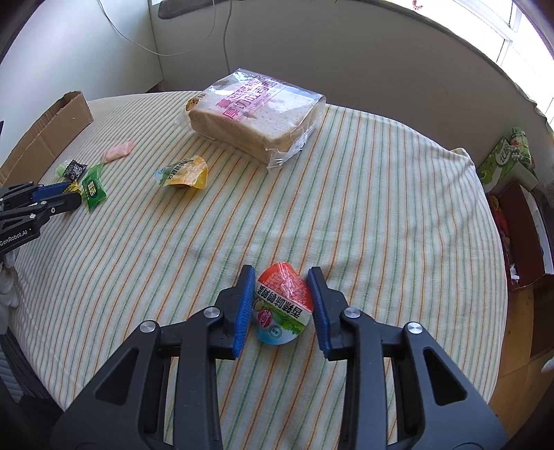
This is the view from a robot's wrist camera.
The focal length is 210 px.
<question>Depth to point (x=305, y=305), please. Give it in cm.</question>
<answer>9.9 centimeters</answer>
<question>Give me the range from the camera to point (x=330, y=79). Give it in cm.</question>
<answer>46.1 centimeters</answer>
<question>Need depth of point (x=204, y=106) from the camera. Give it in cm.</question>
<answer>16.4 centimeters</answer>
